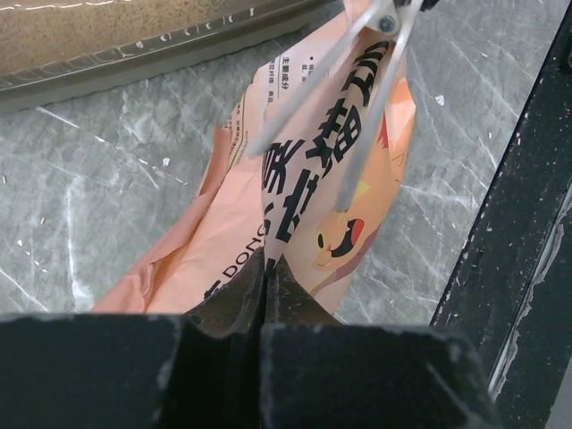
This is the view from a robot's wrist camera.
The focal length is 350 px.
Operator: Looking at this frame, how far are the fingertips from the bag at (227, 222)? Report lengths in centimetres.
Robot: 3.3 cm.
